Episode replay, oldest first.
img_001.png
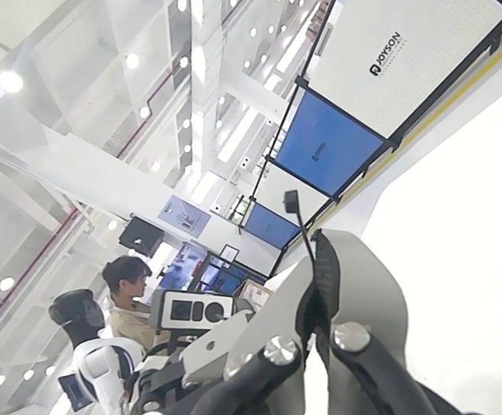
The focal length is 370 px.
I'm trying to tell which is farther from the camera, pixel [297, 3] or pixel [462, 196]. Pixel [297, 3].
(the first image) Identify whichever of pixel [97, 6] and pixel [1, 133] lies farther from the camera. Pixel [97, 6].
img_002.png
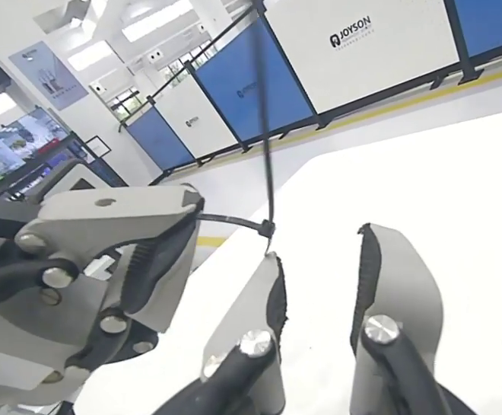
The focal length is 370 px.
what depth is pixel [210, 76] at 3.88m.
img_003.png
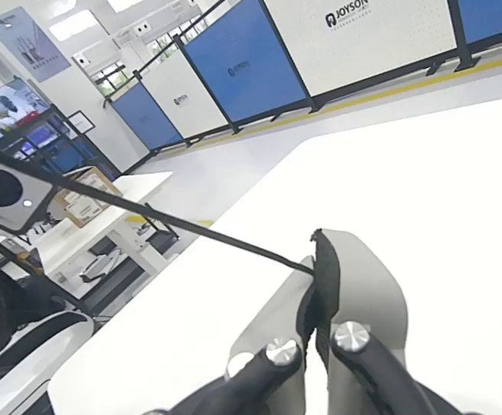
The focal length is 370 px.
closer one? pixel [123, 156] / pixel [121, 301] Pixel [121, 301].
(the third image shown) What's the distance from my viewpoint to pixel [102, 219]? 1.56m.
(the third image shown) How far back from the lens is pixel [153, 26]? 5.96m.
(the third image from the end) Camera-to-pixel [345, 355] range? 0.08m.
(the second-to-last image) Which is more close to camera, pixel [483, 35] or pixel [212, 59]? Pixel [483, 35].
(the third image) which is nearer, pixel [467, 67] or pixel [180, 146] Pixel [467, 67].
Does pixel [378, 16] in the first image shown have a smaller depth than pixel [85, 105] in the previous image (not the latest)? Yes.
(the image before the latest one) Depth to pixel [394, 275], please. 0.09m.
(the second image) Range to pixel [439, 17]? 2.07m.
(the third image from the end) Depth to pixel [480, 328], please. 0.23m.
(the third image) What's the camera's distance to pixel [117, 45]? 5.86m.
